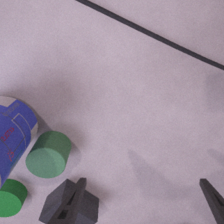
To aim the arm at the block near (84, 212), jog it 7.0 cm to the left and 11.1 cm down.
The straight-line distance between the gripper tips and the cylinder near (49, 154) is 12.0 cm.
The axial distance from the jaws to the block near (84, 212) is 7.9 cm.
